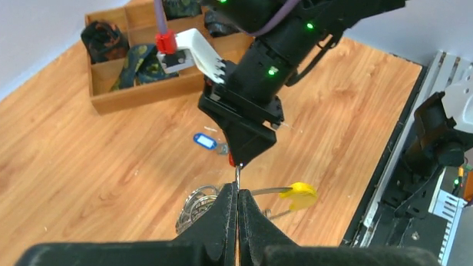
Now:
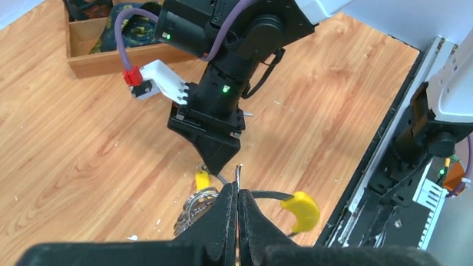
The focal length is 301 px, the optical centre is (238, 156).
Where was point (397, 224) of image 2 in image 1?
[414, 237]
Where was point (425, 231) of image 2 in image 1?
[444, 243]
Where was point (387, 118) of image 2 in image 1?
[395, 132]
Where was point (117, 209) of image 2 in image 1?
[138, 235]
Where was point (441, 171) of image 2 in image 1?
[456, 181]
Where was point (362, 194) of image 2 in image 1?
[376, 209]
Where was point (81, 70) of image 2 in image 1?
[102, 107]
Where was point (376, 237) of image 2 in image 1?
hidden
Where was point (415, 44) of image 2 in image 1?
[418, 60]
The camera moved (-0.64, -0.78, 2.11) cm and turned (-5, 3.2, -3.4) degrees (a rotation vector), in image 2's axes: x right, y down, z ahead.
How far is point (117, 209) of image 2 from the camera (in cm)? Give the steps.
Match in image 1: (138, 235)
Lens distortion: small
Without the rotation = (138, 235) rotated by (5, -3.2, 3.4) degrees = (117, 202)
Shift in y = 202 - 209 = -7 px, too small to triangulate
Estimated depth ~ 45.2 cm
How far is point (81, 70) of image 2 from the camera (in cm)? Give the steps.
Match in image 1: (102, 107)
Lens distortion: small
Without the rotation = (102, 107) rotated by (5, -3.2, 3.4) degrees = (82, 69)
Shift in x = 82 - 81 = 1 px, too small to triangulate
Estimated depth ~ 52.7 cm
